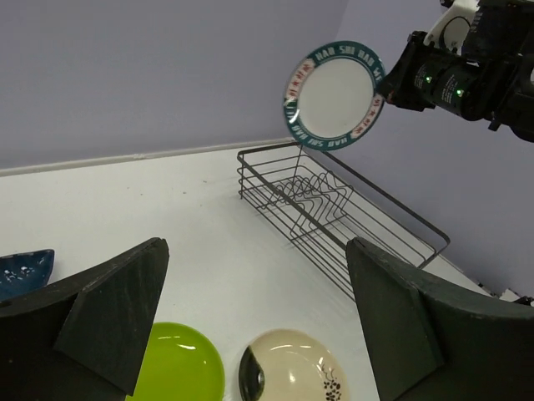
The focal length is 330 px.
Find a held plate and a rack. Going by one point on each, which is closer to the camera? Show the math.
Held plate: pixel (332, 92), depth: about 59.7 cm
Rack: pixel (334, 209), depth: about 82.0 cm
Comparison: 59.7 < 82.0
Closer to the camera: held plate
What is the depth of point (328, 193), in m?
0.878
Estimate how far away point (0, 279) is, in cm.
40.8
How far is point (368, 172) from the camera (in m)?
0.956
